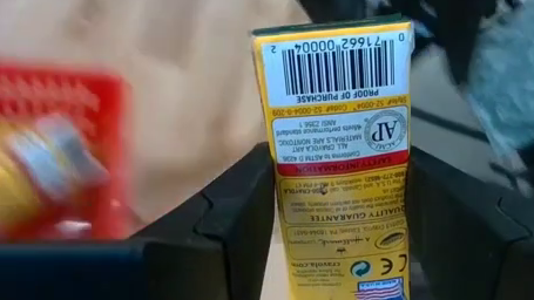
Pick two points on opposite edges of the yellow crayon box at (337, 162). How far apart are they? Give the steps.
Physical size ≈ 3.3 cm
Opposite edges: (274, 162), (409, 162)
Size in pixels = 409 - 274 = 135 px
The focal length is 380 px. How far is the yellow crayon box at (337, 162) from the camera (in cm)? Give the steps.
Distance from the camera = focal length · physical size / size in pixels = 380 · 3.3 / 135 = 9.3 cm
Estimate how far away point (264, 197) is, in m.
0.088
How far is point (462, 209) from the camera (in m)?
0.071
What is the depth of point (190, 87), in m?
0.304
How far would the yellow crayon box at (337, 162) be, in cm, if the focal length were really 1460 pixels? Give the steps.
Distance from the camera = focal length · physical size / size in pixels = 1460 · 3.3 / 135 = 35.7 cm
